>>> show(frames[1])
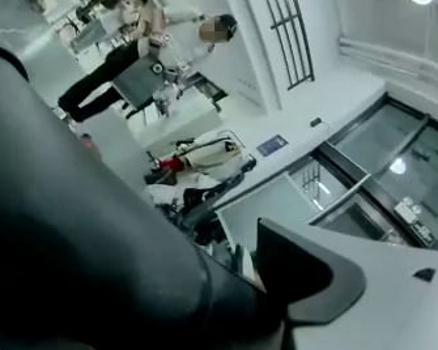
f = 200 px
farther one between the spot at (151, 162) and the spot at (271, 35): spot at (151, 162)
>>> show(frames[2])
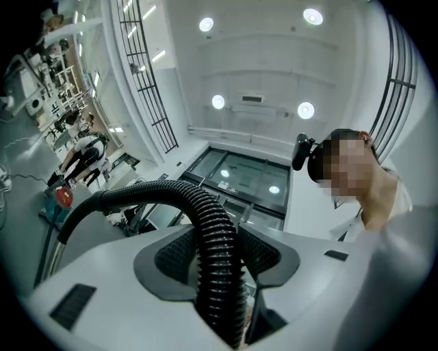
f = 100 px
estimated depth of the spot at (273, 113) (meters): 3.1
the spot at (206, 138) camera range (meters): 4.8
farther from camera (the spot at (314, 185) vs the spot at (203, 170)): spot at (203, 170)
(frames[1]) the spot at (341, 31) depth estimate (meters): 3.4
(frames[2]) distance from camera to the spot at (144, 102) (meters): 2.7
